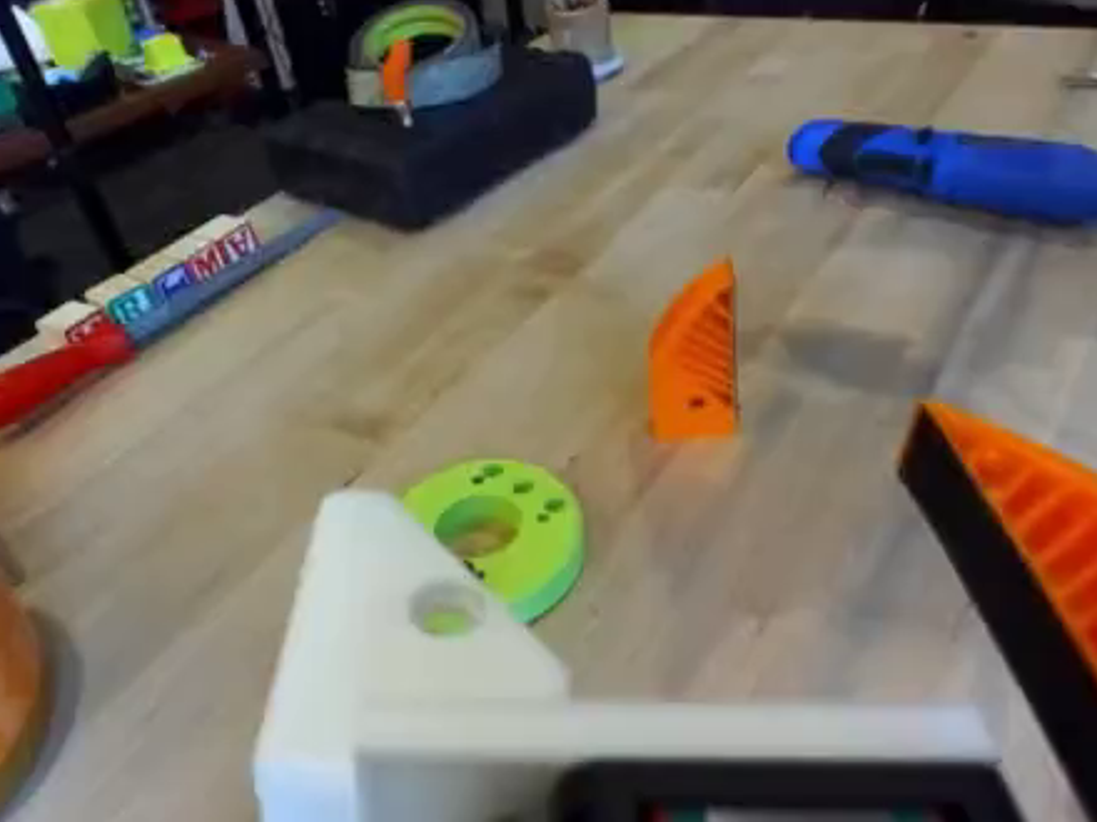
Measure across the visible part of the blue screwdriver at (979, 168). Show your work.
Physical span ≈ 4.6 cm
Endpoints: (973, 208), (986, 134)
Span in pixels = √((986 − 973)² + (208 − 134)²) = 75 px
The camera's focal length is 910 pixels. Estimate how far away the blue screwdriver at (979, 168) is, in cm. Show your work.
Distance = focal length × physical span ÷ span in pixels = 910 × 4.6 ÷ 75 = 55.8 cm
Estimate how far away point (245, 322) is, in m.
0.602
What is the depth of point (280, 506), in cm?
44.8
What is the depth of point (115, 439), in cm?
51.7
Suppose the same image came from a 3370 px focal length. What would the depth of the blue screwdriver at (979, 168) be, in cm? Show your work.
Distance = focal length × physical span ÷ span in pixels = 3370 × 4.6 ÷ 75 = 206.7 cm
